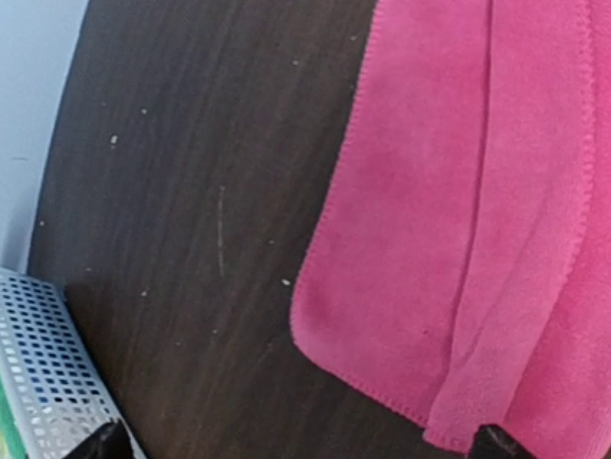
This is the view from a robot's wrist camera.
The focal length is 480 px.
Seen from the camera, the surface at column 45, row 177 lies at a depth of 53 centimeters.
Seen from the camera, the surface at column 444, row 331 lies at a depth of 20 centimeters.
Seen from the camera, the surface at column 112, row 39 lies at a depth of 42 centimeters.
